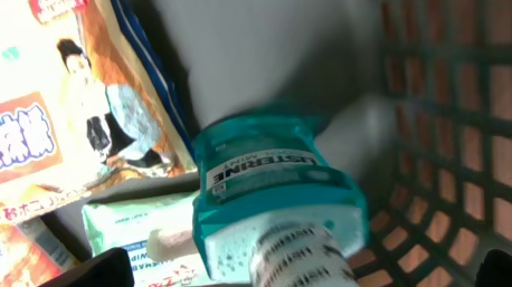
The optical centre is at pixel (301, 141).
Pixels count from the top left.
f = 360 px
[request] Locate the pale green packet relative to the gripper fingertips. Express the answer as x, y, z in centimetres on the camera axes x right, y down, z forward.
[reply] (-11.7, 1.9, 13.8)
